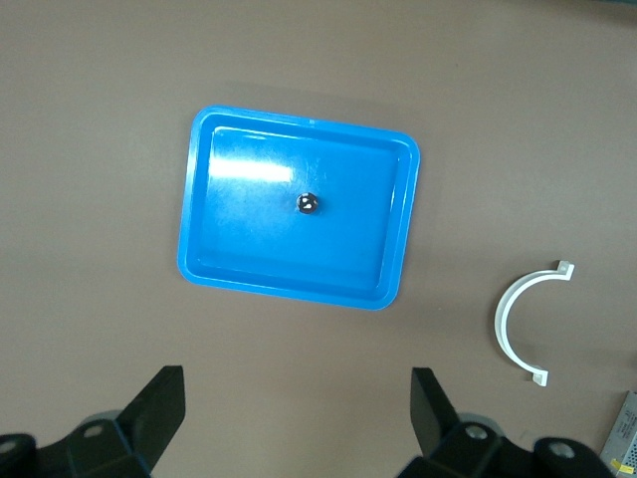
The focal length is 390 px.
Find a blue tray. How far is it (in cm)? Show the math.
Position in the image: (297, 213)
Opposite edges: (186, 191), (408, 224)
Span in the image = sqrt((408 - 186)**2 + (224 - 191)**2) = 224 px
Actual span ~ 33.2 cm
Depth = focal length * actual span / span in the image = 390 * 33.2 / 224 = 57.8 cm
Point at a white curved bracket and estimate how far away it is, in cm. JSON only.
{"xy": [564, 268], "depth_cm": 58.7}
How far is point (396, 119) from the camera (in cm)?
58.0
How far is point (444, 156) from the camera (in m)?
0.586
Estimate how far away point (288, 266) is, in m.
0.602
